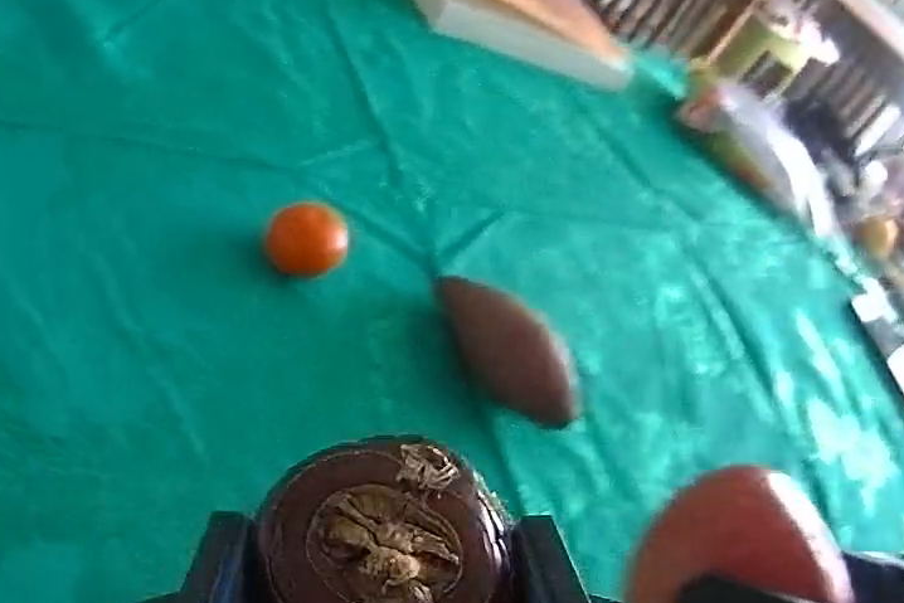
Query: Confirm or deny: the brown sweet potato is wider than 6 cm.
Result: Nope.
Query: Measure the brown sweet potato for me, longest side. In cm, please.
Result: Around 8.7 cm.
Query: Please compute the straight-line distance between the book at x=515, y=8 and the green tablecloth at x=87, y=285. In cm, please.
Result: Around 46.9 cm.
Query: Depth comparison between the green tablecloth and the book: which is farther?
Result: The book.
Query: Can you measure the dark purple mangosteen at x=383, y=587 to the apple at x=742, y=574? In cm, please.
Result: Around 11.5 cm.
